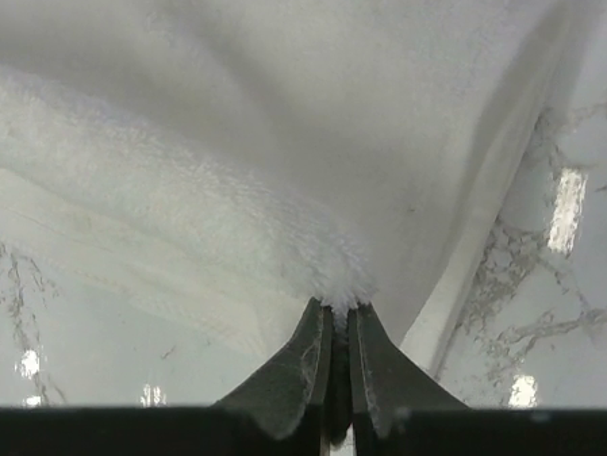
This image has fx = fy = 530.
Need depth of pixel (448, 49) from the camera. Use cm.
About 19.8 cm from the camera.
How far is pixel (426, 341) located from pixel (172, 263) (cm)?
About 13.7 cm, straight-line.
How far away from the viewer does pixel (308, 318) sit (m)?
I'd say 0.126 m.
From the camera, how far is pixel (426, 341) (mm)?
240 mm or so.
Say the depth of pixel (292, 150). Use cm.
I'd say 22.9 cm.
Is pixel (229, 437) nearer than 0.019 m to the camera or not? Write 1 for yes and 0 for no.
0
